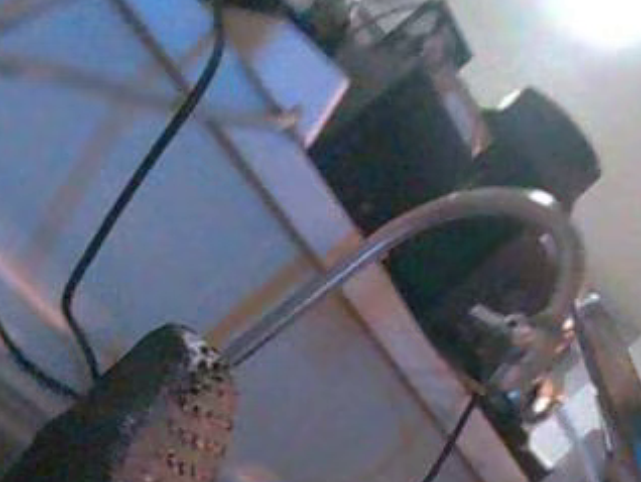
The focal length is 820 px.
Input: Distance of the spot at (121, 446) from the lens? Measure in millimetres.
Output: Maybe 73 mm.
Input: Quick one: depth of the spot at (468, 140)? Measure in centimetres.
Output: 71.1 cm, roughly.
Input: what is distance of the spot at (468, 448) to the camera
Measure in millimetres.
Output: The depth is 725 mm.
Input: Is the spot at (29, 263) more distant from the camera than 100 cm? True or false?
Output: False
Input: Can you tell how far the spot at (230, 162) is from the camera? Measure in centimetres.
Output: Maybe 55.8 cm.
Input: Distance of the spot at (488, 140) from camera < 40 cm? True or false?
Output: False
